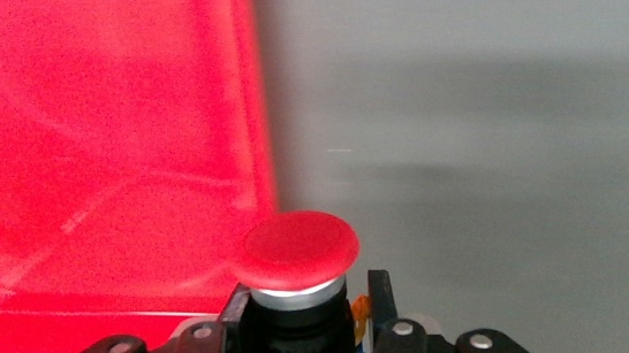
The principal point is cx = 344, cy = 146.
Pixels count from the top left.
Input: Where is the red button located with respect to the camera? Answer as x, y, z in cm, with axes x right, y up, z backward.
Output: (-1.2, -2.9, -12.2)
